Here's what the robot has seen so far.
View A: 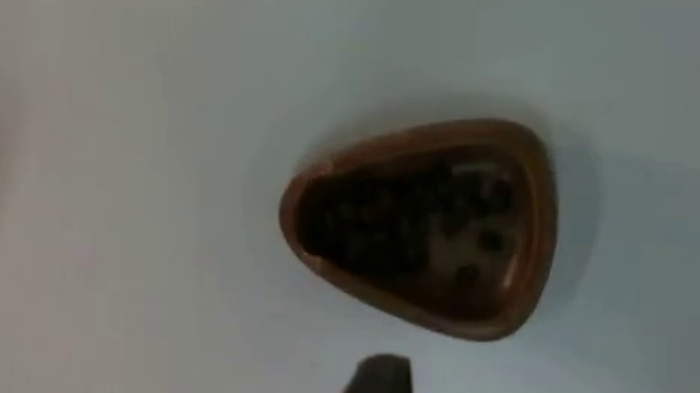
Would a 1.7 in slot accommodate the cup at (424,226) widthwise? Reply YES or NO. NO.
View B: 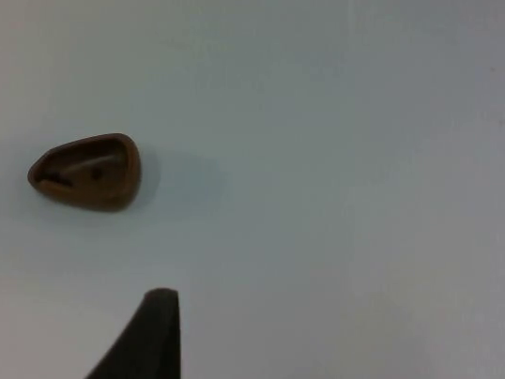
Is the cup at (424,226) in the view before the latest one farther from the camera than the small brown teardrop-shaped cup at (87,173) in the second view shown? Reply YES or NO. NO.
